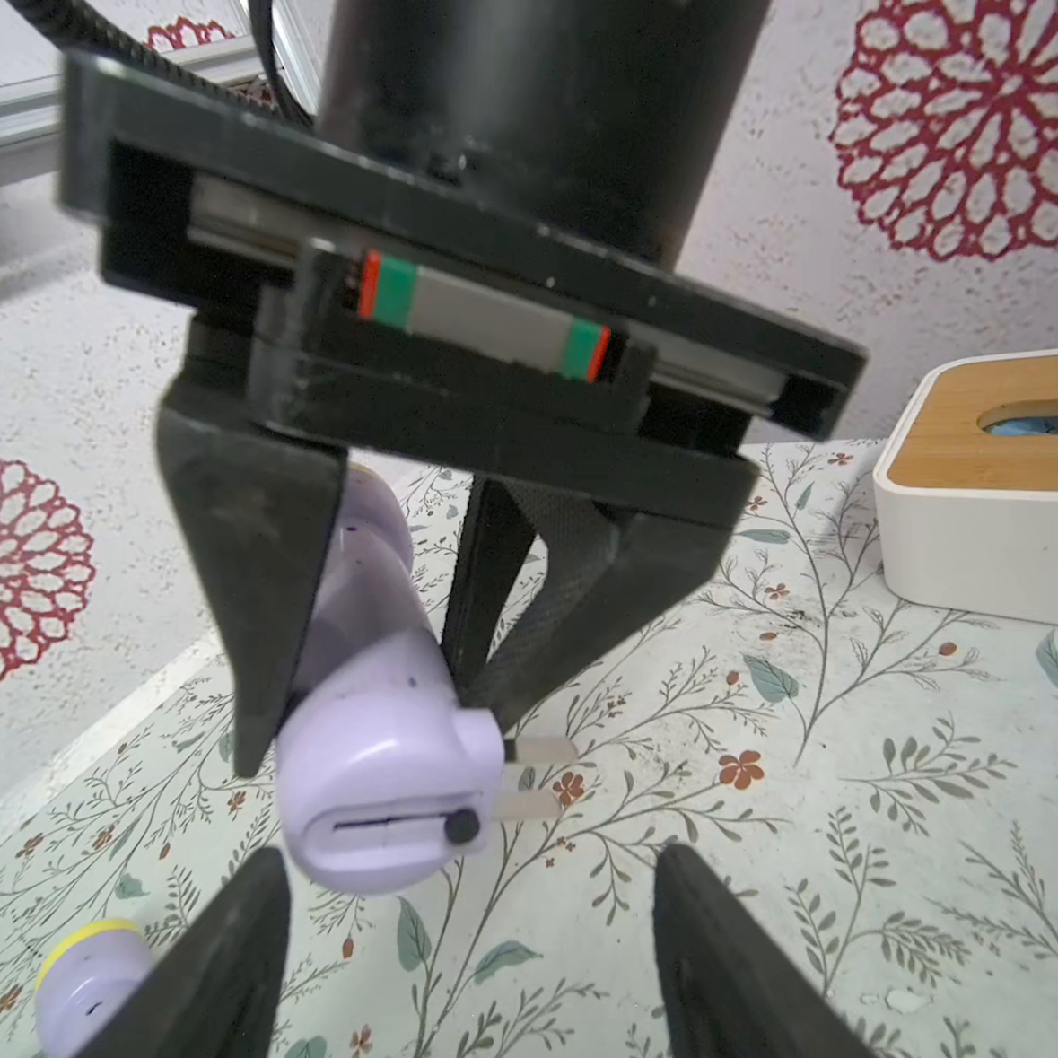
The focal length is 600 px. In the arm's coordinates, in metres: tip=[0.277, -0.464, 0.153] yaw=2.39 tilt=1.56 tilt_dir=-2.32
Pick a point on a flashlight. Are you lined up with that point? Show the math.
Flashlight: at (380, 792)
Going straight down, the gripper lands at: (482, 873)
Error right in the image ≈ -0.012 m
Error up in the image ≈ 0.005 m
Image right, in the arm's axes = (cos(yaw), sin(yaw)) = (cos(2.39), sin(2.39)) = (-0.731, 0.683)
Image up, in the arm's axes = (-sin(yaw), cos(yaw)) = (-0.683, -0.731)
Move = error right × image right + error up × image up = -0.012 × (-0.731, 0.683) + 0.005 × (-0.683, -0.731) = (0.005, -0.012) m
Goal = tip + move = (0.277, -0.464) + (0.005, -0.012) = (0.282, -0.476) m
Distance to move = √(0.005² + (-0.012)²) = 0.013 m
Lined up (within 0.02 m)? 0.013 < 0.02, so yes
